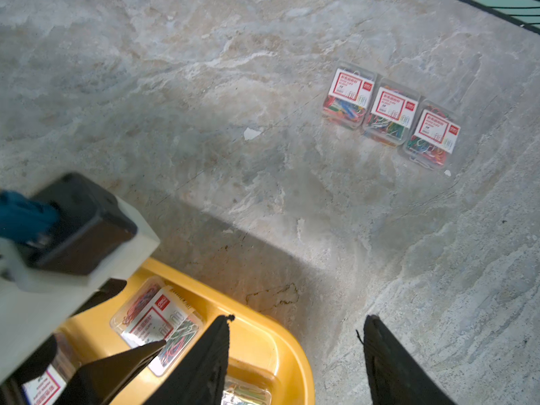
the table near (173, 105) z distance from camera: 29.2 centimeters
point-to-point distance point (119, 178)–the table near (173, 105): 10.1 centimeters
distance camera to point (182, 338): 22.0 centimeters
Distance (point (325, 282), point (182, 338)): 14.8 centimeters
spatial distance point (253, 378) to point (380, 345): 19.5 centimeters
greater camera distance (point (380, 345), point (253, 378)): point (253, 378)
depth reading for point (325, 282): 24.7 centimeters
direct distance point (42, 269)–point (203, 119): 22.4 centimeters
